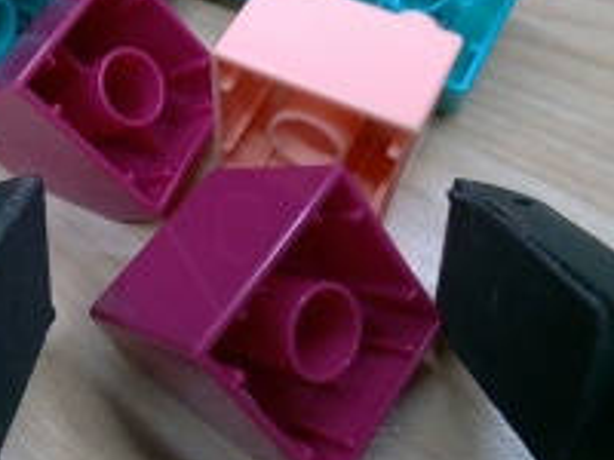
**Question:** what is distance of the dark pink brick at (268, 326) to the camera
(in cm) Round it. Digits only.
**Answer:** 8

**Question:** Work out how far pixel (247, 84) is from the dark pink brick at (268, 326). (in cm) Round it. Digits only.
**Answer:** 4

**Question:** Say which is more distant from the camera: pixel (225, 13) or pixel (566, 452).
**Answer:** pixel (225, 13)

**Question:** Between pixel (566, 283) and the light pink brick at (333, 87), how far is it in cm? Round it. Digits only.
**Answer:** 4

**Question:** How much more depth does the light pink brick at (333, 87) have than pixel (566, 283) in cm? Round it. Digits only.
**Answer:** 2

